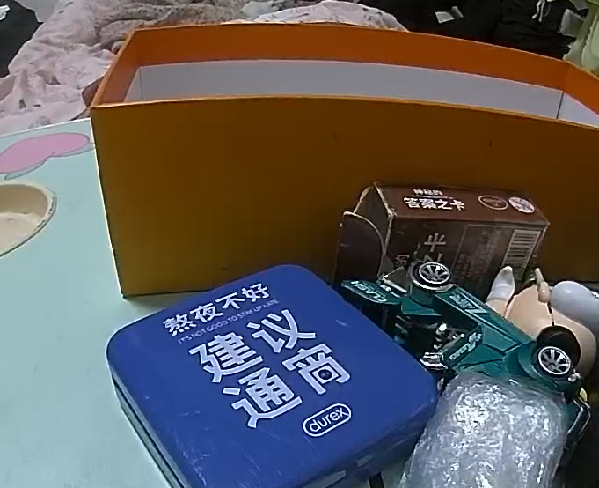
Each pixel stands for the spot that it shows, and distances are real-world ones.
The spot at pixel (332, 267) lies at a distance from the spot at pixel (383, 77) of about 5 inches.
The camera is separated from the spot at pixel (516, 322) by 6 inches.
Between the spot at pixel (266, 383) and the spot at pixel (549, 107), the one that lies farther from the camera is the spot at pixel (549, 107).
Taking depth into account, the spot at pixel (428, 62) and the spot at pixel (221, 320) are 7 inches apart.
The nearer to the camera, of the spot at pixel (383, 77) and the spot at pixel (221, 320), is the spot at pixel (221, 320).
